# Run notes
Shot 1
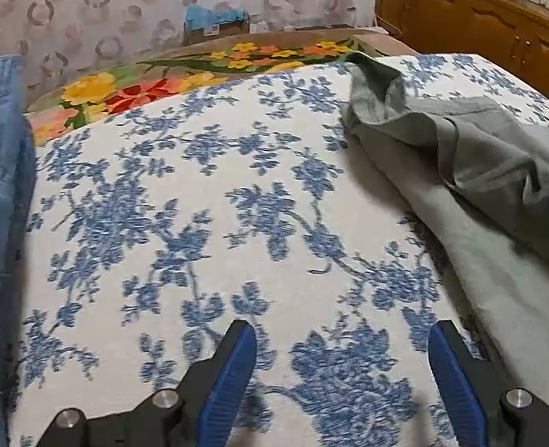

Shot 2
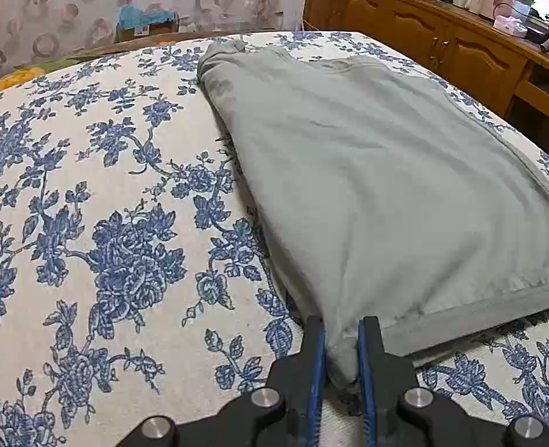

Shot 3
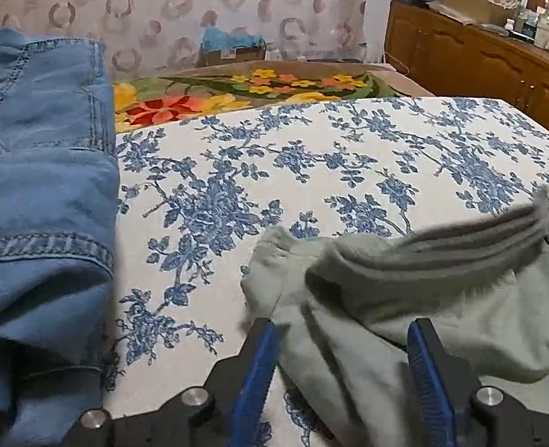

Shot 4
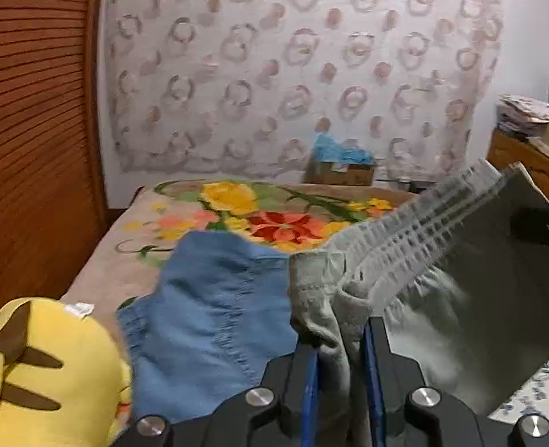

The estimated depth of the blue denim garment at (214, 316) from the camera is 10 inches.
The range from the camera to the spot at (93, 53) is 35 inches.
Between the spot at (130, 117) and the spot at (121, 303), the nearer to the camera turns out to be the spot at (121, 303).
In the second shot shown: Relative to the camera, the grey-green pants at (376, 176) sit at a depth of 7 inches.
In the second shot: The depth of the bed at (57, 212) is 7 inches.
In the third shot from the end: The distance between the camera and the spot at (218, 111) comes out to 9 inches.
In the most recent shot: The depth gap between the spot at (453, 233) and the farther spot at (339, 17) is 58 inches.
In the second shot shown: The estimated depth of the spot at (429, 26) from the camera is 48 inches.
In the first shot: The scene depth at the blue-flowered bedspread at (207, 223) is 8 inches.
